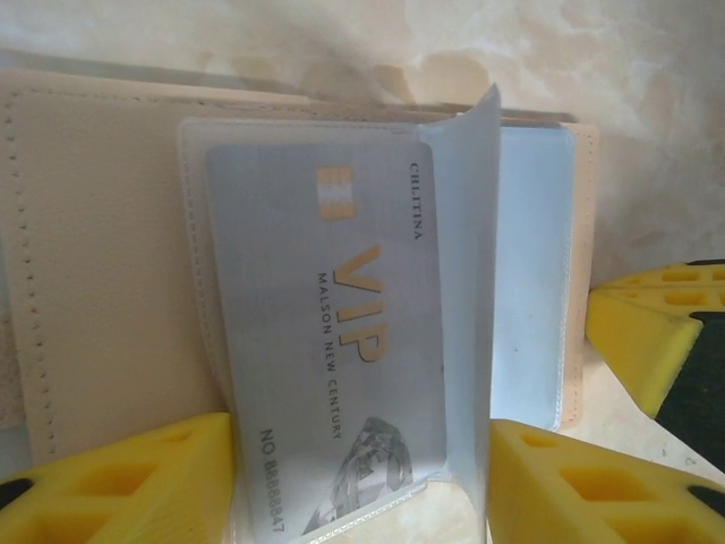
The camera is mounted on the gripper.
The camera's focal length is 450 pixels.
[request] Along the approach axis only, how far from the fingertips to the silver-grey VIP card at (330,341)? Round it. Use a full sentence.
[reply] The approach-axis offset between the TCP and the silver-grey VIP card at (330,341) is 1 centimeter.
